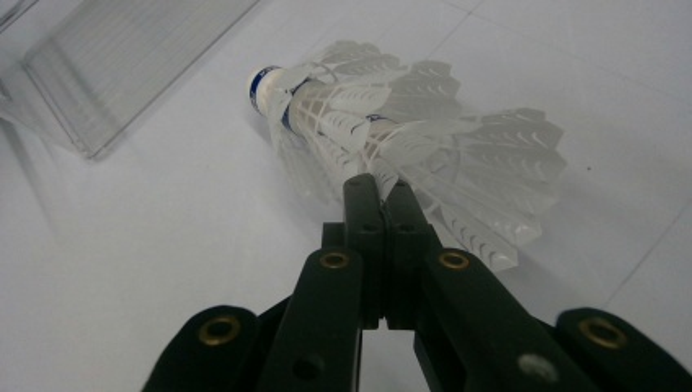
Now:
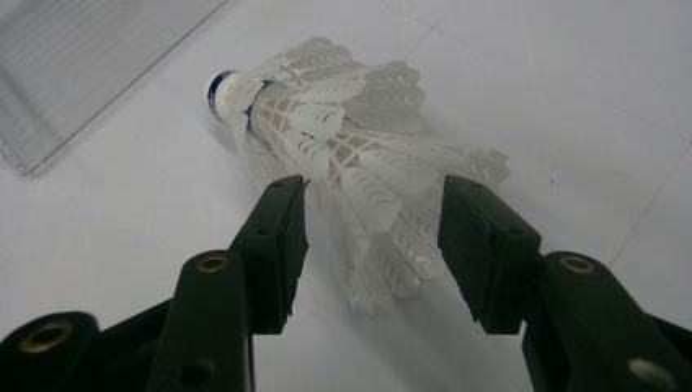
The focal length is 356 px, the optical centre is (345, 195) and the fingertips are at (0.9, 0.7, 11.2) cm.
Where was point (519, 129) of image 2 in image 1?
[557, 115]
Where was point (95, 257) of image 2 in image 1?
[150, 233]
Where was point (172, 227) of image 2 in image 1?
[217, 208]
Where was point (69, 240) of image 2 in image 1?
[127, 218]
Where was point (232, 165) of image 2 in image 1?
[270, 152]
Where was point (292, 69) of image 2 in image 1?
[326, 64]
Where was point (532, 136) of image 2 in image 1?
[571, 122]
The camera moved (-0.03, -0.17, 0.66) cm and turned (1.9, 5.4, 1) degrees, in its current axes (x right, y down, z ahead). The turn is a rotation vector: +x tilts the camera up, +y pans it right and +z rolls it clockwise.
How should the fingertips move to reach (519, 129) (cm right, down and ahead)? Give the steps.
Match in image 1: (557, 115)
Lens distortion: small
With the camera's turn undone = (557, 115) rotated by (-1.9, -5.4, -1) degrees = (511, 128)
Shift in x = 511 - 519 = -8 px, too small to triangulate
Estimated depth ≈ 15.1 cm
Right of the camera = (x - centre x) · depth / focal length = (519 - 345) · 15.1 / 356 = 7.4 cm
Down from the camera = (y - centre y) · depth / focal length = (129 - 195) · 15.1 / 356 = -2.8 cm
Offset = (right, down, depth) - fingertips = (7.4, -2.8, 15.1) - (0.9, 0.7, 11.2) = (6.5, -3.5, 3.9) cm
Between the fingers? no
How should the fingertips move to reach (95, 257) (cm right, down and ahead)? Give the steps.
Match in image 1: (150, 233)
Lens distortion: small
With the camera's turn undone = (150, 233) rotated by (-1.9, -5.4, -1) degrees = (104, 252)
Shift in x = 104 - 95 = 9 px, too small to triangulate
Estimated depth ≈ 16.6 cm
Right of the camera = (x - centre x) · depth / focal length = (95 - 345) · 16.6 / 356 = -11.7 cm
Down from the camera = (y - centre y) · depth / focal length = (257 - 195) · 16.6 / 356 = 2.9 cm
Offset = (right, down, depth) - fingertips = (-11.7, 2.9, 16.6) - (0.9, 0.7, 11.2) = (-12.6, 2.2, 5.4) cm
Between the fingers? no
